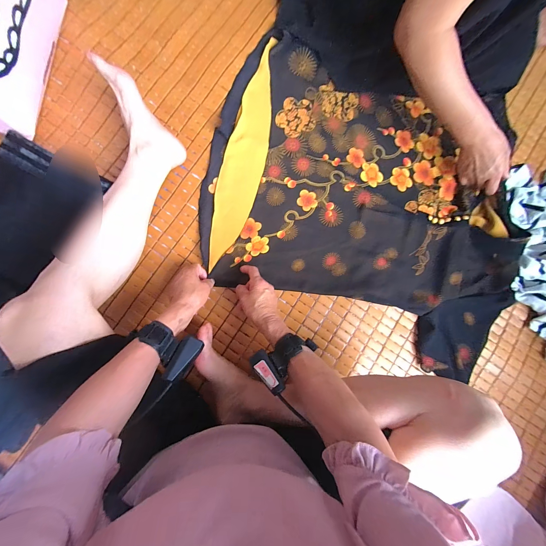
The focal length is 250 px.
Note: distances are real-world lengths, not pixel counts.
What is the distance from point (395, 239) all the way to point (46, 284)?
638 mm

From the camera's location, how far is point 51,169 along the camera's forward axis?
45.7cm

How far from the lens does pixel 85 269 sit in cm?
37.7

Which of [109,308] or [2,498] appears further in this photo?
[109,308]

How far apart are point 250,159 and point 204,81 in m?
0.213

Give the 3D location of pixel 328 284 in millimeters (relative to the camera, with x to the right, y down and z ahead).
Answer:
(121, 25, 538)

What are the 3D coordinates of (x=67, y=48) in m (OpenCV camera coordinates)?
(-0.440, -0.482, 0.528)

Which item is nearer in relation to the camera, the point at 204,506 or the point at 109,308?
the point at 204,506

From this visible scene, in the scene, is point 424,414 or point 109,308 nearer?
point 424,414

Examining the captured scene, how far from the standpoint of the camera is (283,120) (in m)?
0.562

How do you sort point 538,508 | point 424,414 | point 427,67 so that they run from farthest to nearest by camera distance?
point 538,508, point 427,67, point 424,414

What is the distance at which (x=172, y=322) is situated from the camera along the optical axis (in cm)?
37.9

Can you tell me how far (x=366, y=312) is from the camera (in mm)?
540

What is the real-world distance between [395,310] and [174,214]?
526 mm

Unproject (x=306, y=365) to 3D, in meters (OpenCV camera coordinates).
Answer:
(0.049, 0.133, 0.354)

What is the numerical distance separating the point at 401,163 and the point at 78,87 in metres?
0.736

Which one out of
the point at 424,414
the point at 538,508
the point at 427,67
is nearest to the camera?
the point at 424,414

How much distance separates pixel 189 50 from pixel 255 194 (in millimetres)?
367

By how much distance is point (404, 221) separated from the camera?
559 millimetres

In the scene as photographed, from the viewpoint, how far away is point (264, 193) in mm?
543

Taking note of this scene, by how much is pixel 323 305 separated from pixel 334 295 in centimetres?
3.3

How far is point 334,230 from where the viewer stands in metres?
0.553

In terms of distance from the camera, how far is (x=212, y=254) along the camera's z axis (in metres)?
0.516
